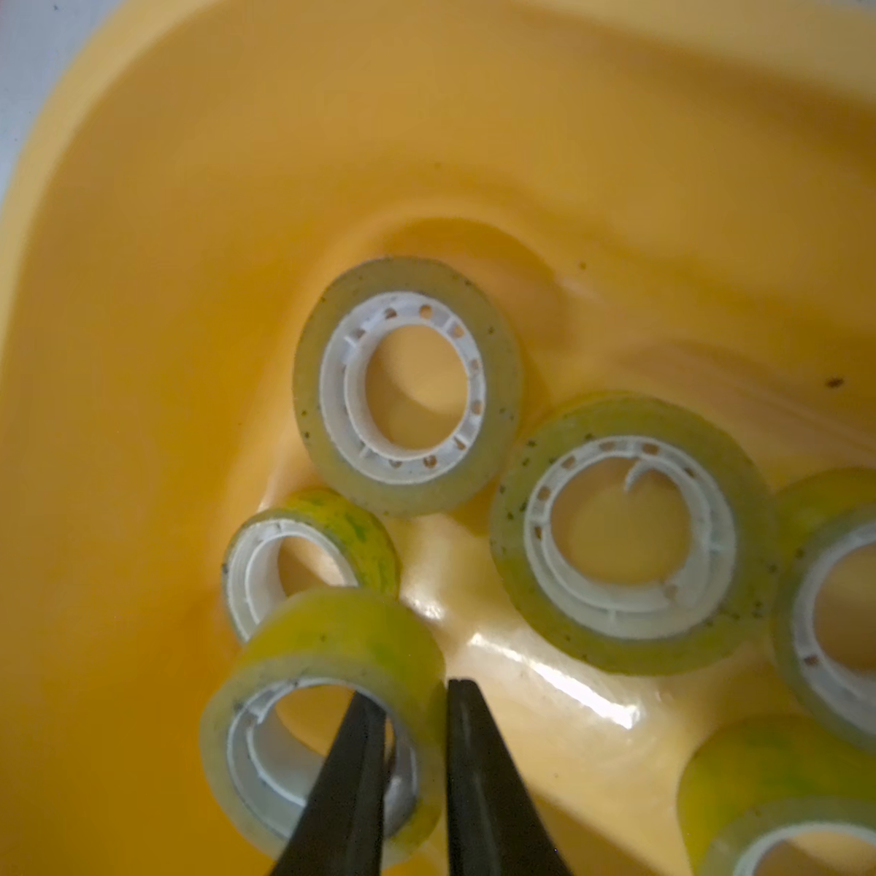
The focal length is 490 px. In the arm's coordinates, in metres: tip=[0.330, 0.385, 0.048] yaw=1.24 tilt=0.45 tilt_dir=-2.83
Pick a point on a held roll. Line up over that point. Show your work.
Held roll: pixel (323, 645)
Spot straight below the gripper: (413, 712)
Offset right in the picture ≈ -0.011 m
Offset up in the picture ≈ 0.019 m
Picture right, in the arm's axes = (cos(yaw), sin(yaw)) = (cos(1.24), sin(1.24)) = (0.325, 0.946)
Picture up, in the arm's axes = (-sin(yaw), cos(yaw)) = (-0.946, 0.325)
Move = offset right × picture right + offset up × picture up = -0.011 × (0.325, 0.946) + 0.019 × (-0.946, 0.325) = (-0.022, -0.004) m
New position = tip + move = (0.330, 0.385) + (-0.022, -0.004) = (0.308, 0.381) m
Distance to move = √((-0.022)² + (-0.004)²) = 0.022 m
Lined up to begin with (within 0.02 m)? 0.022 ≥ 0.02, so no
